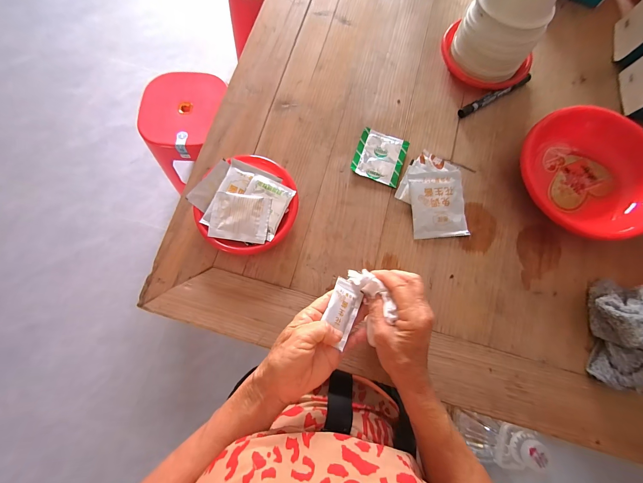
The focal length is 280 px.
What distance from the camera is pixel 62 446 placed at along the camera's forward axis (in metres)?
0.989

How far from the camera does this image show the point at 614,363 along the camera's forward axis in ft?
1.132

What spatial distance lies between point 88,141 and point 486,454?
203.6 centimetres

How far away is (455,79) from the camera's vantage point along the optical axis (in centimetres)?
46.7

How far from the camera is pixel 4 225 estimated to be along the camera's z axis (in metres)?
1.236

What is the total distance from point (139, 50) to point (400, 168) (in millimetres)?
1775

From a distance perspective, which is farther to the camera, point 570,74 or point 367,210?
point 570,74

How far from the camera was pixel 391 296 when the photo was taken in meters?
0.310

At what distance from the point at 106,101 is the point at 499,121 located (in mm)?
1784

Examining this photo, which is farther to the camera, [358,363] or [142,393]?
[142,393]

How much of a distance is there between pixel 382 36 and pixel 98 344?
4.475ft

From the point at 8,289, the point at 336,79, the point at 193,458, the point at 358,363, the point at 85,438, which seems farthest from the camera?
the point at 8,289

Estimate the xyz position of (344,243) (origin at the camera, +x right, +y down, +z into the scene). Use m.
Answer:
(0.032, 0.003, 0.401)

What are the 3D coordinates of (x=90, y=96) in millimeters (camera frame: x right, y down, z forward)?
(-1176, -736, 1422)

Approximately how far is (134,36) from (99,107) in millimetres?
442

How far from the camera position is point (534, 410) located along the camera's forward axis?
1.144 ft

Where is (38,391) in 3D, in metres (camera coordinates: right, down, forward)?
(-1.078, 0.572, 1.065)

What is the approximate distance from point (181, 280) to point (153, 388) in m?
1.010

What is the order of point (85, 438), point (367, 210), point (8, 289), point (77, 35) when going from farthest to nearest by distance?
point (77, 35) → point (8, 289) → point (85, 438) → point (367, 210)

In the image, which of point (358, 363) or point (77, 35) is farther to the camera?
point (77, 35)

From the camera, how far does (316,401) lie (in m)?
0.357

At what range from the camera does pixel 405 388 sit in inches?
11.37

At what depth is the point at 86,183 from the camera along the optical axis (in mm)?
1292
